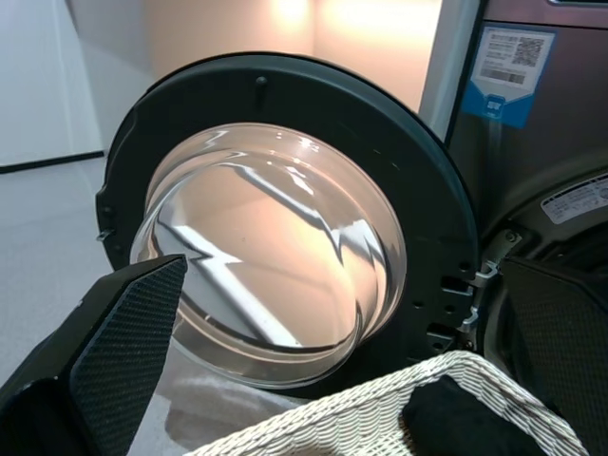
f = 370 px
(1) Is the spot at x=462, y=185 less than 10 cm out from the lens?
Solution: no
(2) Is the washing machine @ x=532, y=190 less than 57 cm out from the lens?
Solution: yes
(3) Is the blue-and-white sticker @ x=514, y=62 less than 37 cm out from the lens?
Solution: yes
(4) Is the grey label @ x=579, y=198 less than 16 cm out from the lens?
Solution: no
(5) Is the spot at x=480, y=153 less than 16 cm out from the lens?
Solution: no
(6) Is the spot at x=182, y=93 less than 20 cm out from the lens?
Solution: no
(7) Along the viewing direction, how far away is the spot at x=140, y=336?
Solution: The spot at x=140, y=336 appears at a camera distance of 8.2 cm.
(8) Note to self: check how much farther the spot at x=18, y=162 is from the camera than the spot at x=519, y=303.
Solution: The depth gap between the spot at x=519, y=303 and the farther spot at x=18, y=162 is 126.6 cm.
